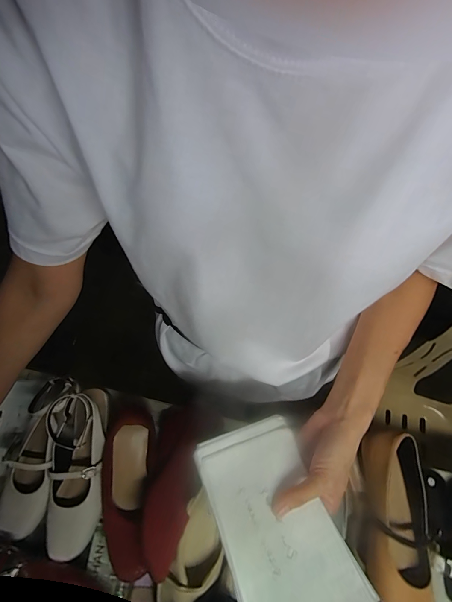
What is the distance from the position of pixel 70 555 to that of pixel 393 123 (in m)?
0.618

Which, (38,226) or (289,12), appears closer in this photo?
(289,12)

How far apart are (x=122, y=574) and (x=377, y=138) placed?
23.11 inches

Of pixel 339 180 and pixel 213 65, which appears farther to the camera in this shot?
pixel 339 180

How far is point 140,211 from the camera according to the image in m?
0.207

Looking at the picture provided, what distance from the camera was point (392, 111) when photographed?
140 mm

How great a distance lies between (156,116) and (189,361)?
0.338 m

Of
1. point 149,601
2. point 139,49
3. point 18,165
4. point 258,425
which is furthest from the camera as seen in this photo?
point 149,601

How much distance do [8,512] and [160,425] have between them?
0.250 m

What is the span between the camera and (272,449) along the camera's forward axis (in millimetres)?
318

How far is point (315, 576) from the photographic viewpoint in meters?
0.260

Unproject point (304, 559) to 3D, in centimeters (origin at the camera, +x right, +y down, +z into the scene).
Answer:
(7.1, 23.3, 26.8)

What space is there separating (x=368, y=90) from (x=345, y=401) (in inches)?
10.99

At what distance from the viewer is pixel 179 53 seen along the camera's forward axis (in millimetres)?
141

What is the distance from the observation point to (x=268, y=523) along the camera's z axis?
28.4 centimetres

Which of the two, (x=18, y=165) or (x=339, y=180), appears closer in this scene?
(x=339, y=180)

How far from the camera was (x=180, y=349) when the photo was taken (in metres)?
0.440

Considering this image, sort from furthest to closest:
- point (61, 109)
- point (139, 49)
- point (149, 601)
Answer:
point (149, 601), point (61, 109), point (139, 49)

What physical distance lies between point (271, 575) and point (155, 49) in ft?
1.272

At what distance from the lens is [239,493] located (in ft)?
0.956

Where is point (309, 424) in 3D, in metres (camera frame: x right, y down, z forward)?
(0.093, 0.137, 0.331)

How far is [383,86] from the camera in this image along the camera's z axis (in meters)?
0.134

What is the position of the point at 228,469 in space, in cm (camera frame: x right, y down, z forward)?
(0.2, 16.9, 29.7)
